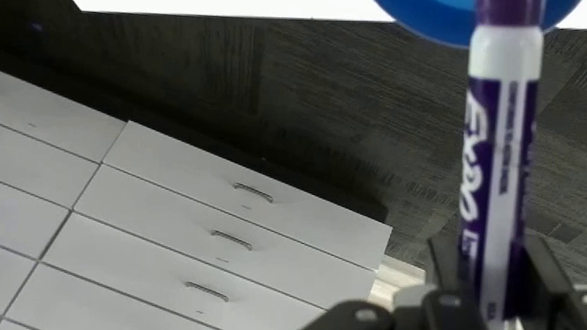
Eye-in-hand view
depth of the spot at column 117, row 294
Report lengths in m.
1.46 m
Depth of the purple-and-white marker at pixel column 503, row 148 from the viewer? Report lengths in m.
0.13 m
depth of the spot at column 409, row 215
Report lengths in m.
1.70 m
